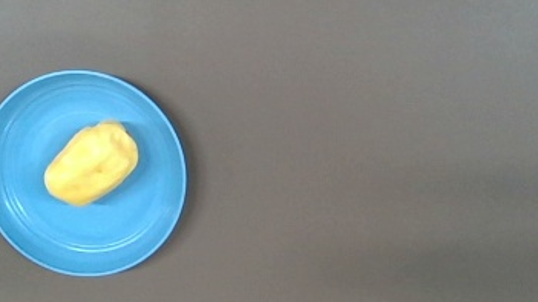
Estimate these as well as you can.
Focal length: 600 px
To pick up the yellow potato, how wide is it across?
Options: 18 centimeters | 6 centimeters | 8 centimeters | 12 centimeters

6 centimeters

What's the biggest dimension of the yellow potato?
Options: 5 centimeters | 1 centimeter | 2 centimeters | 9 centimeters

9 centimeters

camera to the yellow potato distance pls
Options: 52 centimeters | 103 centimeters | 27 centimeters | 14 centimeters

52 centimeters

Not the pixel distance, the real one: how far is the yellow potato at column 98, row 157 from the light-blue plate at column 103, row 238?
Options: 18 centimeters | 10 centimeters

10 centimeters

